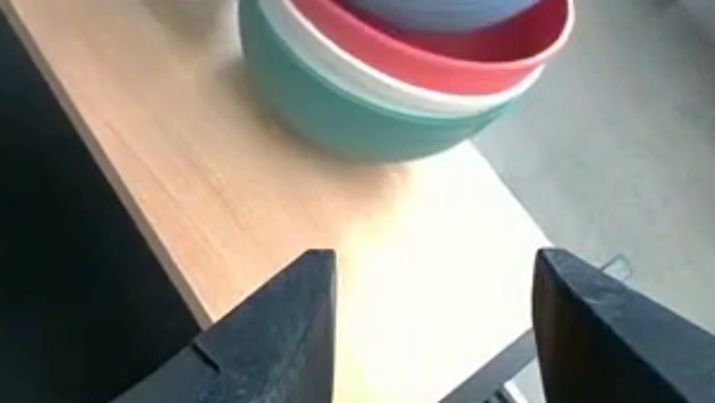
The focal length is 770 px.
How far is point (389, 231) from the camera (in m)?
0.384
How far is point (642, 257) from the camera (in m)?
2.073
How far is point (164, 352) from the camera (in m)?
0.447
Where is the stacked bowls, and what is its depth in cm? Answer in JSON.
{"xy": [396, 58], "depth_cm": 29.9}
